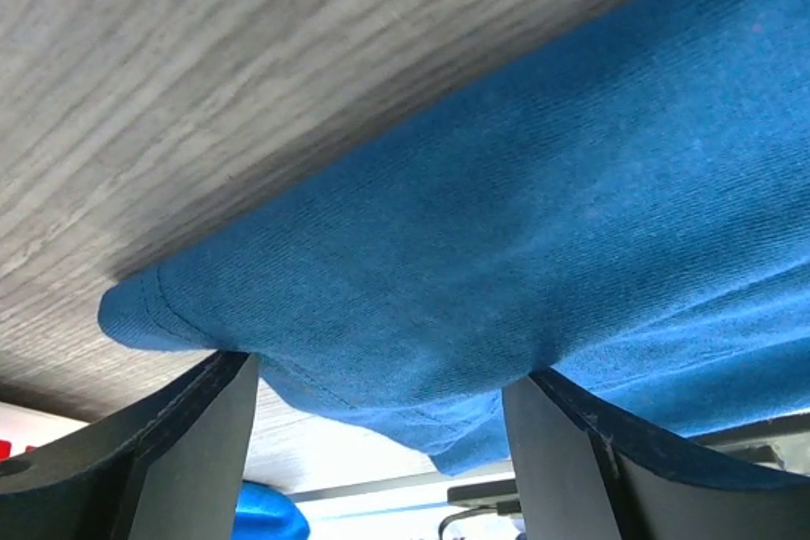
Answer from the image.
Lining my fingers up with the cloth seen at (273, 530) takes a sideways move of 0.074 metres left.
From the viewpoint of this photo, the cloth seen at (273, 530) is 0.383 metres away.
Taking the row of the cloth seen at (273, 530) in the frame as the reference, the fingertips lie above it.
